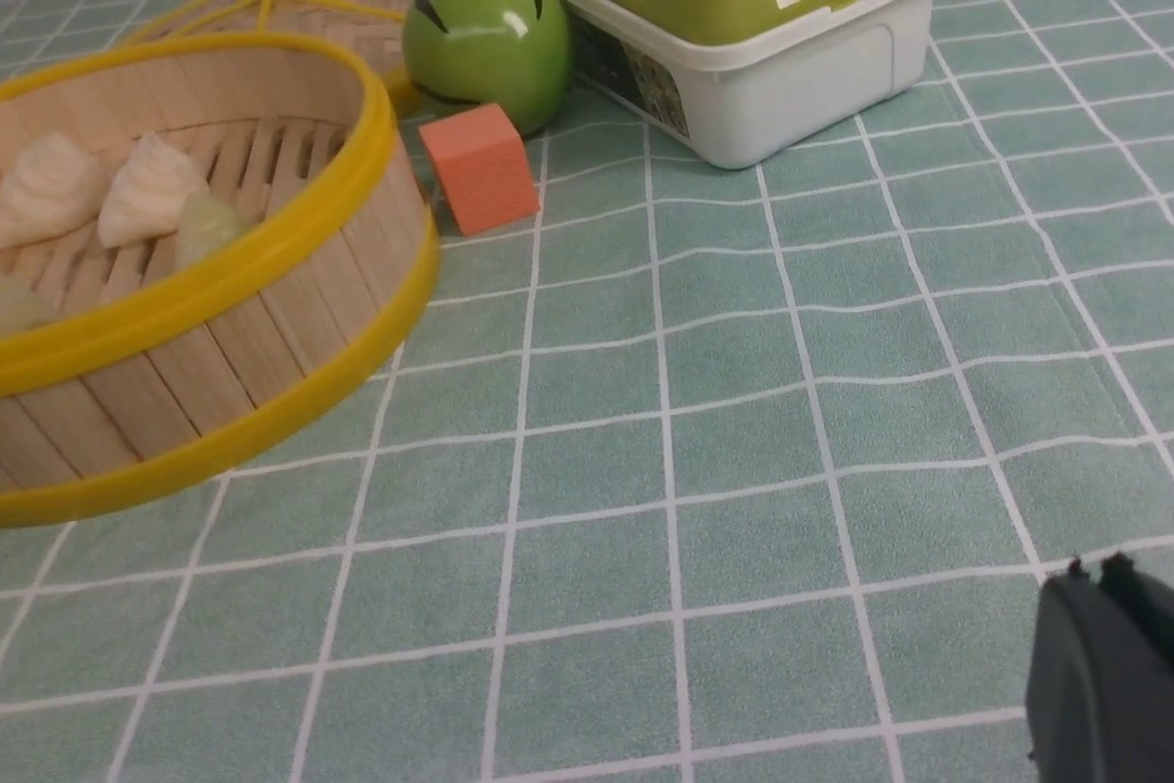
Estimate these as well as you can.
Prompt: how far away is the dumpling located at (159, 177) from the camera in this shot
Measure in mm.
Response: around 386 mm

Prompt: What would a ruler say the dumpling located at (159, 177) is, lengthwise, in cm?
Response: around 4.5 cm

